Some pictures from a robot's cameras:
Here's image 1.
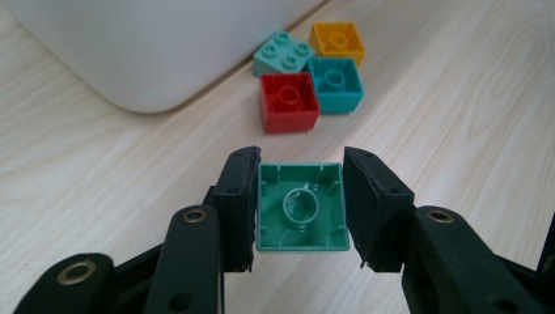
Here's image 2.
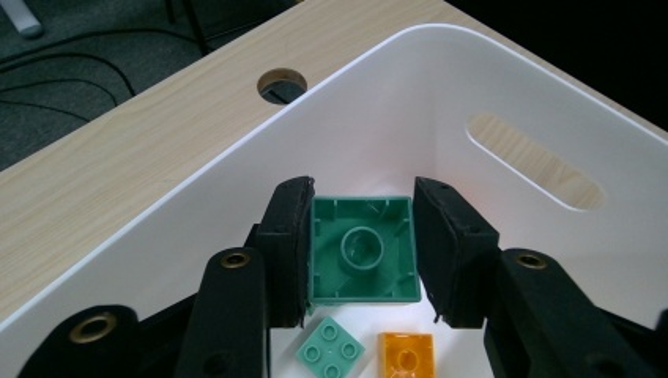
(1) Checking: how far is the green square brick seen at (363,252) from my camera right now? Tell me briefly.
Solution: The depth is 3.8 in.
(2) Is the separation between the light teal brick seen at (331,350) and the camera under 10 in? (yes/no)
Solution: Yes.
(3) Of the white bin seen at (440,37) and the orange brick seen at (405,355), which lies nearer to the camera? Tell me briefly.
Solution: The white bin is nearer.
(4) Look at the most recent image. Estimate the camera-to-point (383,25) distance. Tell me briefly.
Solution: That's 15.7 in.
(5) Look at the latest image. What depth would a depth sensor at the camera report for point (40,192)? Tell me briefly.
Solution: It's roughly 10.7 in from the lens.
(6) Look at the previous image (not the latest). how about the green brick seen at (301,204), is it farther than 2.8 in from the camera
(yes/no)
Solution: Yes.
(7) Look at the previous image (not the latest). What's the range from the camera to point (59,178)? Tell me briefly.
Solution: About 6.1 in from the camera.
